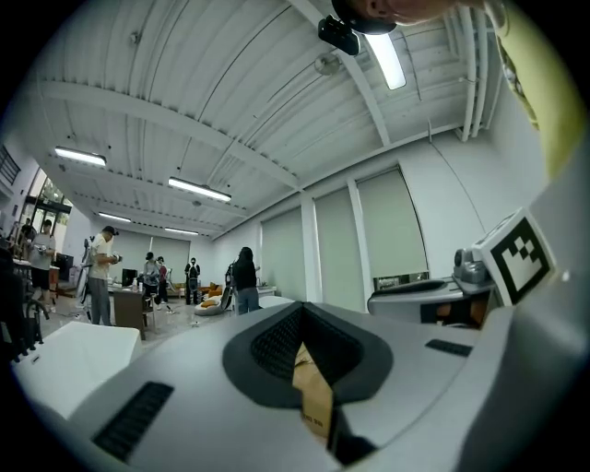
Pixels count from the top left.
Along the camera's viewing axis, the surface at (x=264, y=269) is 3.50 m out.
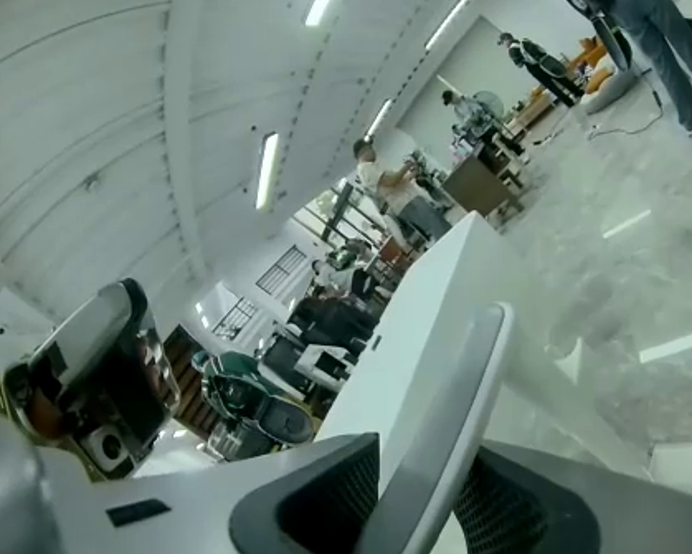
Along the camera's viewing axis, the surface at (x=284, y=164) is 4.10 m out.
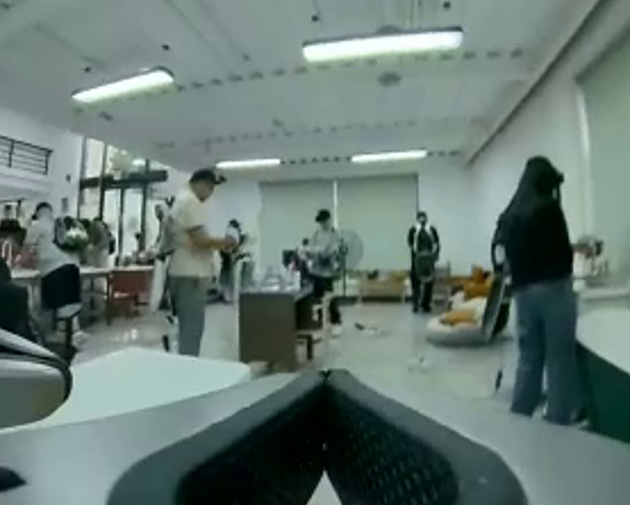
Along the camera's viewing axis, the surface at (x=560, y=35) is 2.10 m out.
